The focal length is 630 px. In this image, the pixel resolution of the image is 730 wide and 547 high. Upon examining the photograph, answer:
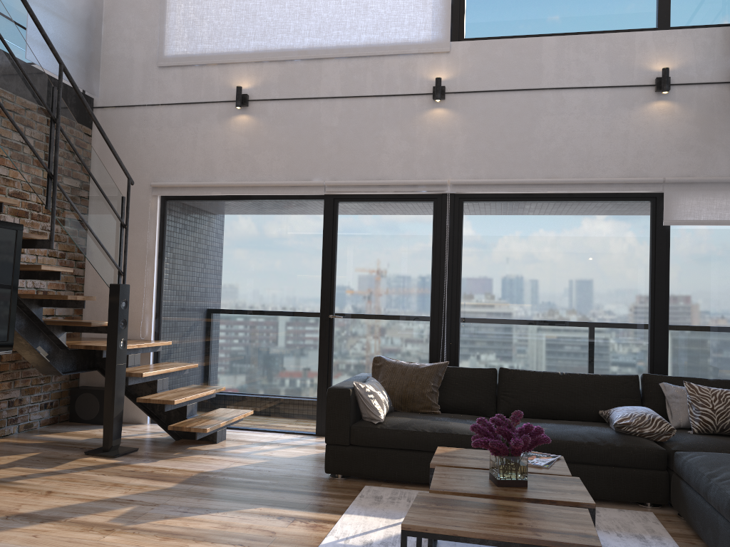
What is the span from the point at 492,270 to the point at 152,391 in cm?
292

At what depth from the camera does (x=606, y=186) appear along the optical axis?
4881 millimetres

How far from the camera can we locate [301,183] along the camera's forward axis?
5.35 meters

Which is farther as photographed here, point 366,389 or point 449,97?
point 449,97

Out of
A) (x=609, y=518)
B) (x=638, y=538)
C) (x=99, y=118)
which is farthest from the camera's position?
(x=99, y=118)

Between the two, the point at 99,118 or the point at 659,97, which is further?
the point at 99,118

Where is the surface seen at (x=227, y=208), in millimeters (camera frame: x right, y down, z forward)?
(-1224, -665, 5607)

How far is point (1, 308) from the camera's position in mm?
3600

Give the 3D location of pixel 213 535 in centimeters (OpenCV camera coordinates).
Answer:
(-71, 118, 297)

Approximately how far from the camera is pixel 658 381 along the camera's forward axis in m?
4.31

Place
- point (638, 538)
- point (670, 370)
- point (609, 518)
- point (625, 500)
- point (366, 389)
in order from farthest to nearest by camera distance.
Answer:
1. point (670, 370)
2. point (366, 389)
3. point (625, 500)
4. point (609, 518)
5. point (638, 538)

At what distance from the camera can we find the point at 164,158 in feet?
18.6

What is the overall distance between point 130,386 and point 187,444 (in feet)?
2.47

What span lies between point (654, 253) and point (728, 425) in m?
1.51

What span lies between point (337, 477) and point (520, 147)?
9.53 ft

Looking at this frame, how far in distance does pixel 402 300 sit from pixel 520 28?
2.41m

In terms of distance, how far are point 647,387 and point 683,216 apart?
54.0 inches

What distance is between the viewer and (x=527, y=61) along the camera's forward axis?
5.06 m

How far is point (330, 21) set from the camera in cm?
540

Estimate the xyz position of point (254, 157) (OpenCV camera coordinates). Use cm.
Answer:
(-97, -110, 550)

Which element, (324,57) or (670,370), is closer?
(670,370)

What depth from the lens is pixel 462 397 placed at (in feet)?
14.8

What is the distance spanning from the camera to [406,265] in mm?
5271
